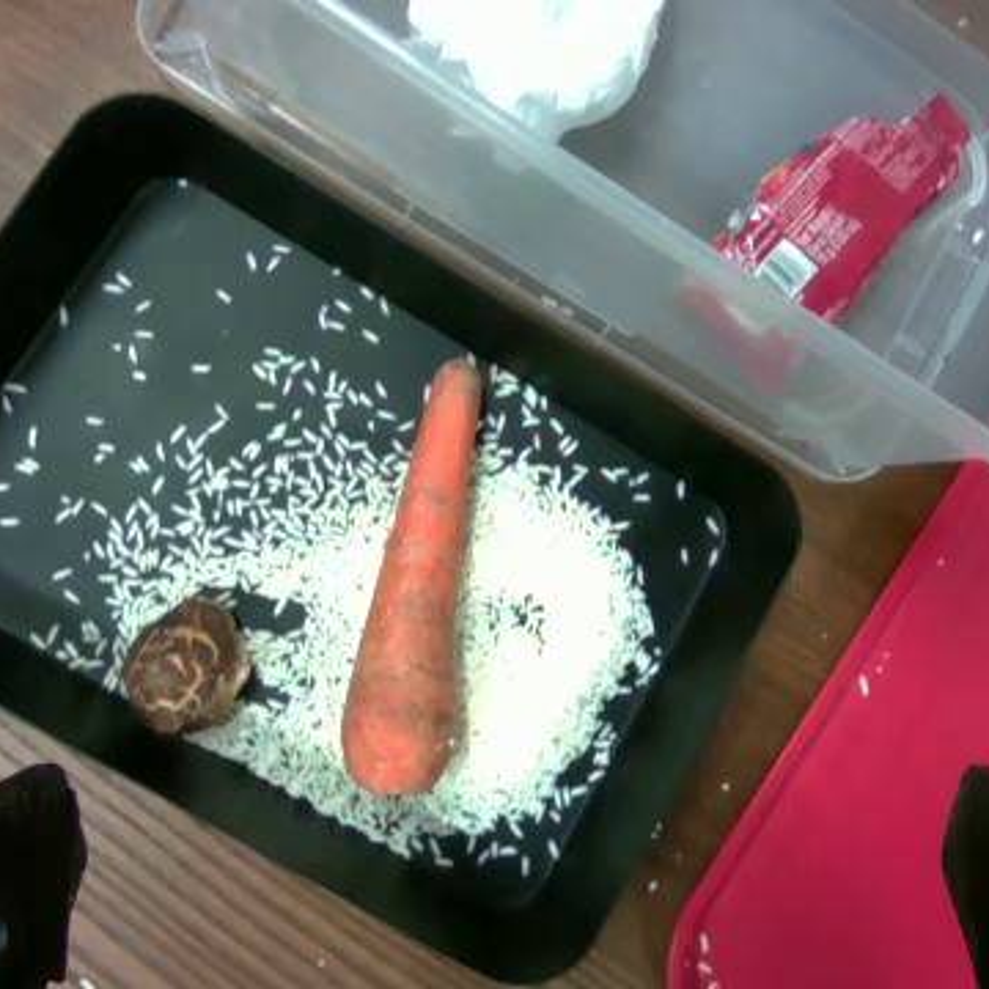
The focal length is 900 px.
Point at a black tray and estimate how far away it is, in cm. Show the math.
Position in the image: (119, 210)
Endpoints: (159, 789), (464, 280)
Span in pixels = sqrt((464 - 159)**2 + (789 - 280)**2) = 593 px
Actual span ~ 18.8 cm
Depth = focal length * actual span / span in pixels = 900 * 18.8 / 593 = 28.5 cm
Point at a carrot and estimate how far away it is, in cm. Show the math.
Position in the image: (399, 715)
Endpoints: (397, 791), (421, 421)
Span in pixels = sqrt((421 - 397)**2 + (791 - 421)**2) = 371 px
Actual span ~ 12.2 cm
Depth = focal length * actual span / span in pixels = 900 * 12.2 / 371 = 29.6 cm
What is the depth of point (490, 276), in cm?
32.8
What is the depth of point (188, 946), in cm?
29.7
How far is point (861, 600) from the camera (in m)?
0.344
